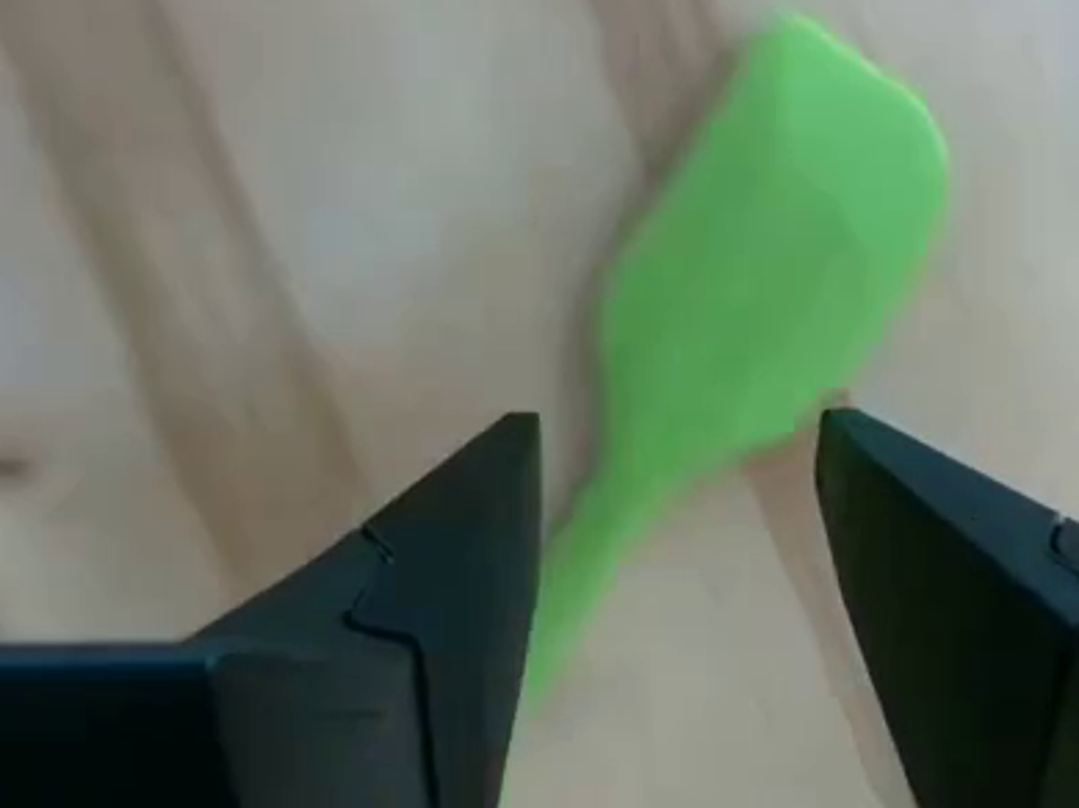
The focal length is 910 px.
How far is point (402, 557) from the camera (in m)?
0.07
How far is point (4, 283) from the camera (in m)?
0.13
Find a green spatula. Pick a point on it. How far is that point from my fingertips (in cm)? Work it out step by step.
Where the fingertips would meet: pixel (700, 455), depth ≈ 10.9 cm
Green spatula: pixel (767, 267), depth ≈ 13.6 cm
Forward = object depth - fingertip depth = 13.6 - 10.9 = 2.7 cm
Right of the fingertips ≈ 1.3 cm
Down from the fingertips ≈ -2.4 cm
Total distance = √(forward² + right² + down²) = √(2.7² + 1.3² + (-2.4)²) = 3.8 cm
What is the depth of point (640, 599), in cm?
14.0
